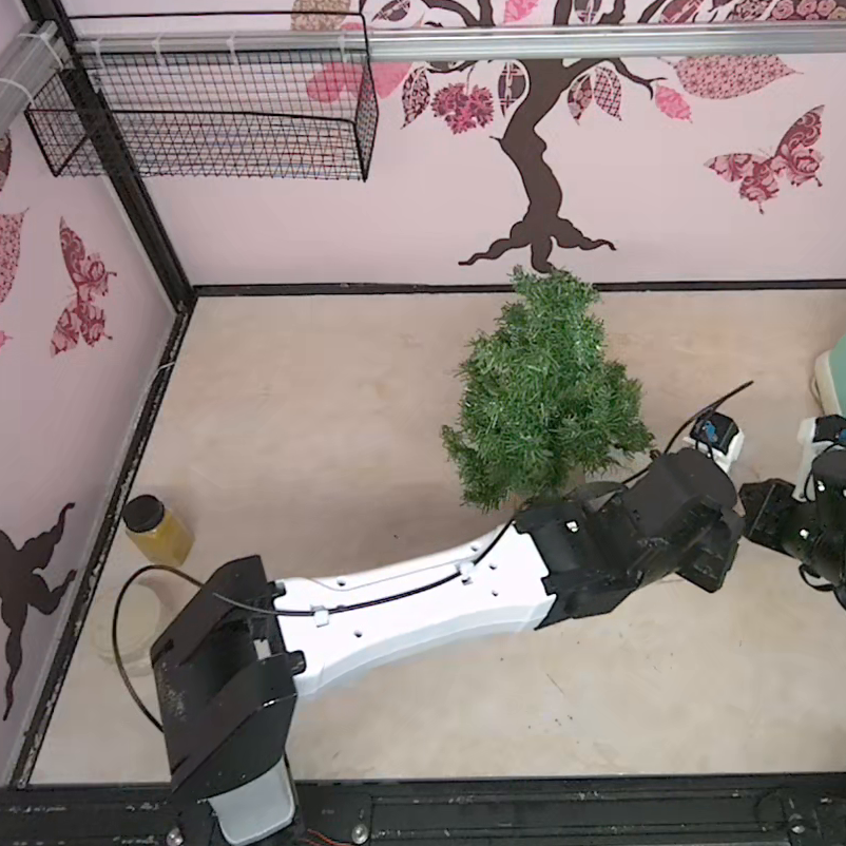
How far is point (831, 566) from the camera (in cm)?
67.2
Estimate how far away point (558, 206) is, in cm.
118.7
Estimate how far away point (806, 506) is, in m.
0.736
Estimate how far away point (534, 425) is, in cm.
74.6
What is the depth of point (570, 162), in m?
1.125
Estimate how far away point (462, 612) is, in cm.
48.9
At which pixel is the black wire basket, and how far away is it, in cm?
(324, 120), 83.9 cm
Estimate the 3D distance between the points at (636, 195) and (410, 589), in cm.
84.4
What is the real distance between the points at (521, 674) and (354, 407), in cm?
43.8
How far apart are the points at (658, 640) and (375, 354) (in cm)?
57.9
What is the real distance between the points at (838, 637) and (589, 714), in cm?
30.2
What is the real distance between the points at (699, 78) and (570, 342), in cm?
57.7
